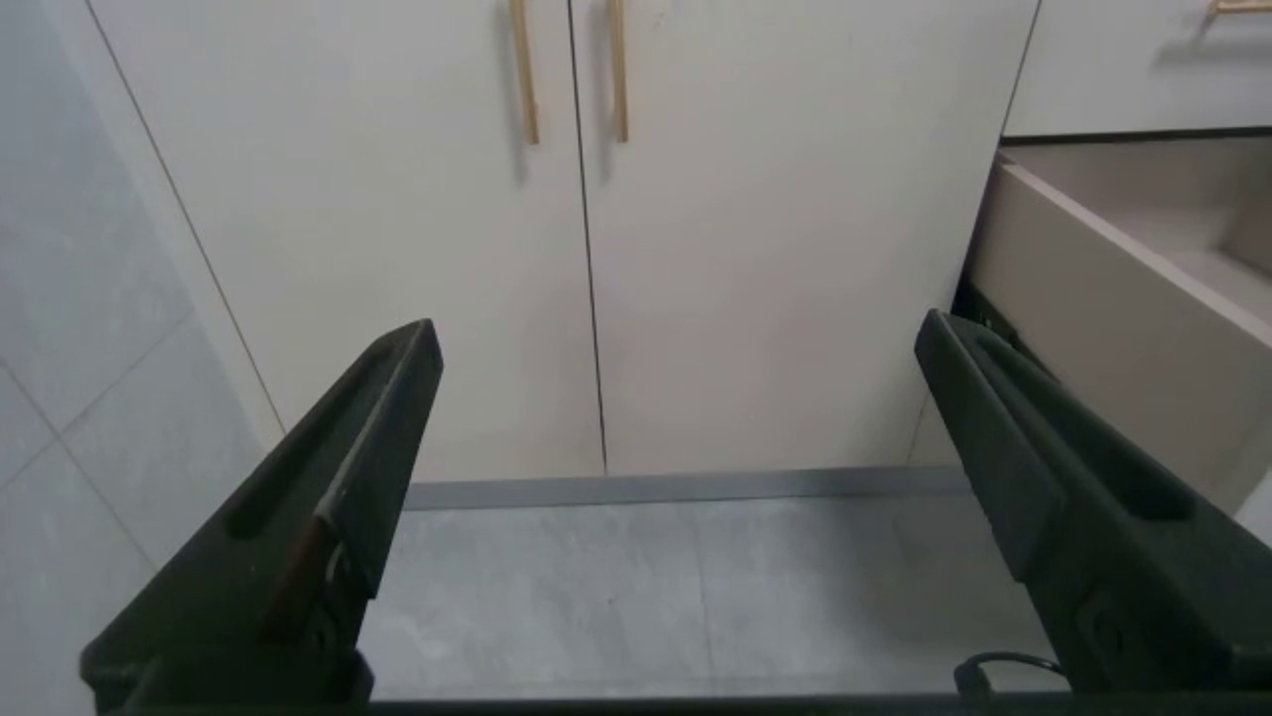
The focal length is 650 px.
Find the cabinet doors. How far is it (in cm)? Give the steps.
Location: (577, 219)
Endpoints: (203, 247), (584, 220)
Size in the image = sqrt((584 - 203)^2 + (247 - 220)^2) = 382 px
Real size ≈ 41.1 cm
Distance = focal length * real size / size in the image = 650 * 41.1 / 382 = 69.9 cm
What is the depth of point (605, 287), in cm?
72.2
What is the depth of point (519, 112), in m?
0.605
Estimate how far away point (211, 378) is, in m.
0.753
